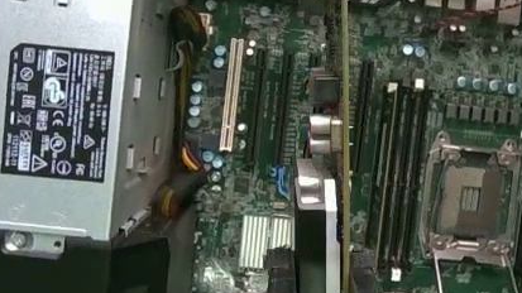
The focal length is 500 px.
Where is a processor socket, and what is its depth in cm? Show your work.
Location: (472, 195)
Opposite edges: (465, 257), (476, 146)
Size in the image = √((476 - 465)² + (257 - 146)²) = 112 px
Real size ≈ 8.8 cm
Depth = focal length · real size / size in the image = 500 · 8.8 / 112 = 39.3 cm
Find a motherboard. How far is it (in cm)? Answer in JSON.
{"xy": [472, 90], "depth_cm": 39.7}
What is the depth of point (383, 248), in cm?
39.5
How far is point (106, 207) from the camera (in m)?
0.246
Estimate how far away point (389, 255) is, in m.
0.396
